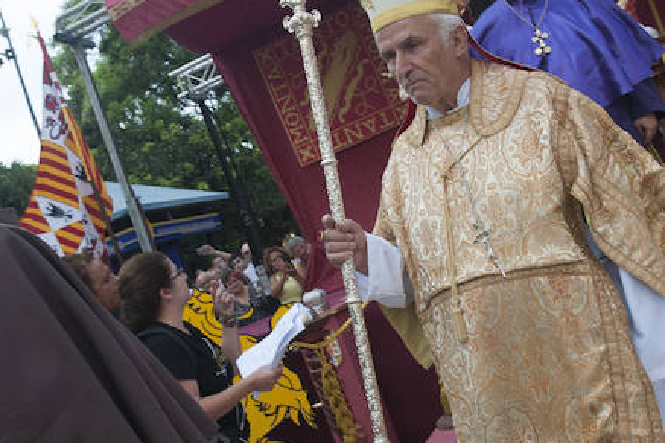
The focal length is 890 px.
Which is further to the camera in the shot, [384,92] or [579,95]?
[384,92]

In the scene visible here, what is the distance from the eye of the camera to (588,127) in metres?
2.65

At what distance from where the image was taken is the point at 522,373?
2617mm

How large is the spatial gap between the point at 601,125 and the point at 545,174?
252 millimetres

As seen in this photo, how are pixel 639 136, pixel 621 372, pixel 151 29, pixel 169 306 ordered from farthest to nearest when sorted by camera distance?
pixel 151 29 > pixel 639 136 > pixel 169 306 > pixel 621 372

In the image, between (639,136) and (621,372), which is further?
(639,136)

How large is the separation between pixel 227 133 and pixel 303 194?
62.0 ft

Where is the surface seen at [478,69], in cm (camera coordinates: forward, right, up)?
(283, 46, 48)

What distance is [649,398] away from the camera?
8.48 ft

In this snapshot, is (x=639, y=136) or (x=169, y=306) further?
(x=639, y=136)

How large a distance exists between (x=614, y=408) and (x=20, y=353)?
66.1 inches

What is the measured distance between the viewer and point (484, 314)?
265 centimetres

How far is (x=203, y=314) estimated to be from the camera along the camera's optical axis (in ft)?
14.0

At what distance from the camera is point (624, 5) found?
20.9 ft

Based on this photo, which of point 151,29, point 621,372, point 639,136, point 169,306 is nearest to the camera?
point 621,372

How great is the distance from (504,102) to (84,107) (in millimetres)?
31879

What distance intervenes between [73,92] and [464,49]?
3301 cm

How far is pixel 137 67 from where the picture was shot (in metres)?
30.2

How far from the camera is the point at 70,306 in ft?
6.04

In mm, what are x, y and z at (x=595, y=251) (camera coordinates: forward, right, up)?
(2736, 796, -92)

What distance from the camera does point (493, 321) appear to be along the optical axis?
2634 millimetres

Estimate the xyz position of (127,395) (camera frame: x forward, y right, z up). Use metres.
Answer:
(1.82, -0.42, -0.36)

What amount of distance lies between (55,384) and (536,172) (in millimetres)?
1523
